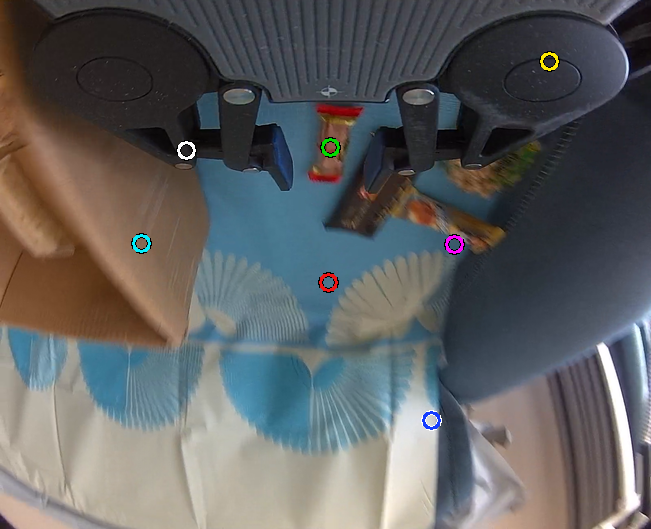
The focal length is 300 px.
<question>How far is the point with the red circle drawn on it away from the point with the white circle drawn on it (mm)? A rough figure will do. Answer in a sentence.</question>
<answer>As the crow flies, the point with the red circle drawn on it to the point with the white circle drawn on it is 286 millimetres.</answer>
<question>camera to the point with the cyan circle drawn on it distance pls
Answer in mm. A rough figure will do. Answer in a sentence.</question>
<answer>The point with the cyan circle drawn on it is at a depth of 142 millimetres.</answer>
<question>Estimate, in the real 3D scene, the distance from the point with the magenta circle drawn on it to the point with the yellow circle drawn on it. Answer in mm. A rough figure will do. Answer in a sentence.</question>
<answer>The segment joining the point with the magenta circle drawn on it and the point with the yellow circle drawn on it has a length of 294 millimetres.</answer>
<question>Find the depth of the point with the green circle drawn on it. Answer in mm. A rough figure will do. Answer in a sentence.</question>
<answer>Seen from the camera, the point with the green circle drawn on it lies at a depth of 211 millimetres.</answer>
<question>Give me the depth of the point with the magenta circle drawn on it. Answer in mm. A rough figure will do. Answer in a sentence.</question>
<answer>The distance between the camera and the point with the magenta circle drawn on it comes out to 314 millimetres.</answer>
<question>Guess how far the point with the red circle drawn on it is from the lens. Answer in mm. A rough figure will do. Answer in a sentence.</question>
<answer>The camera sees the point with the red circle drawn on it at a depth of 354 millimetres.</answer>
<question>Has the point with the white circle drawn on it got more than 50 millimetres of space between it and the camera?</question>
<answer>yes</answer>
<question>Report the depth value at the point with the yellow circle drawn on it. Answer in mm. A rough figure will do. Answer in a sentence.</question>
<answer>In camera coordinates, the point with the yellow circle drawn on it has a depth of 37 millimetres.</answer>
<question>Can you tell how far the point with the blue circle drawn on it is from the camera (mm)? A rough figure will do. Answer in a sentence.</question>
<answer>Seen from the camera, the point with the blue circle drawn on it lies at a depth of 397 millimetres.</answer>
